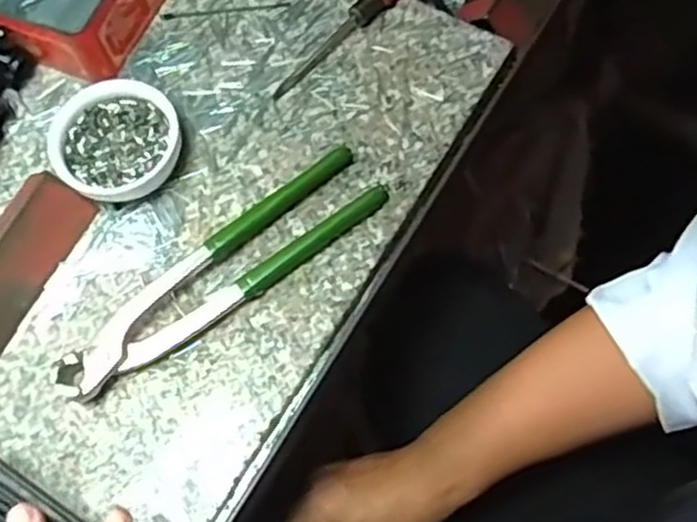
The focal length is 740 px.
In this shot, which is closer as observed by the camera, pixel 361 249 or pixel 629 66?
pixel 361 249

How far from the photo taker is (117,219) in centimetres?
42.7

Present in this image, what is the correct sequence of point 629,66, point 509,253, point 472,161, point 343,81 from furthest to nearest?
point 629,66, point 509,253, point 472,161, point 343,81

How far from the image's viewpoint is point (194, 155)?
1.455 ft

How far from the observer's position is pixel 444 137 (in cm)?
44.2

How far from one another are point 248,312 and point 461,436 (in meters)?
0.16

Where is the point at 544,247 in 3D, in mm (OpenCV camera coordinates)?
(248, -17, 935)

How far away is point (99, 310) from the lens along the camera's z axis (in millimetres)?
409

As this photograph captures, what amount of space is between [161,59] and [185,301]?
16.7 cm

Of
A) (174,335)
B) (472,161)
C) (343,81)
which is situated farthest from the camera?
(472,161)

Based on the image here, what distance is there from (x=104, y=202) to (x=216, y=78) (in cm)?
10.7

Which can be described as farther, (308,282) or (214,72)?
(214,72)

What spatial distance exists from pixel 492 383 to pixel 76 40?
32.3 cm

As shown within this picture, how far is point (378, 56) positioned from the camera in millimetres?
467

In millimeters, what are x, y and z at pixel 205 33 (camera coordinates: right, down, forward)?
(-93, -148, 480)

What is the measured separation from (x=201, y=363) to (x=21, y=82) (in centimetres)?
22.5

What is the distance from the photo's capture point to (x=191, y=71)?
1.535 ft

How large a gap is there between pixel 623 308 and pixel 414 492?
17.0 cm

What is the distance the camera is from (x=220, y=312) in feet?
1.32

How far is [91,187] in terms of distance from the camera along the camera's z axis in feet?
1.37

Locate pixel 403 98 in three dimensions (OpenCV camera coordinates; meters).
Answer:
(0.034, -0.100, 0.453)

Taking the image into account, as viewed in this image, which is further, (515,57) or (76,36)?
(515,57)

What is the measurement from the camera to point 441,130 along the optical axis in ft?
1.45
